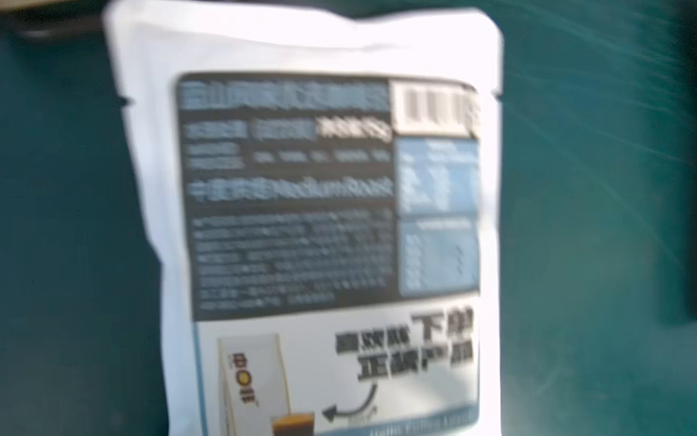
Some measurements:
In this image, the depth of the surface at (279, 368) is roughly 0.09 metres.
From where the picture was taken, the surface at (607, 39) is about 0.12 metres away.
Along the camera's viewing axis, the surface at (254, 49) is 0.09 metres out.
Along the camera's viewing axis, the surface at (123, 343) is 0.09 metres out.
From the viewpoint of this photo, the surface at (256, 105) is 0.09 metres away.
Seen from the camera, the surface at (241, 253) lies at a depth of 0.09 metres.
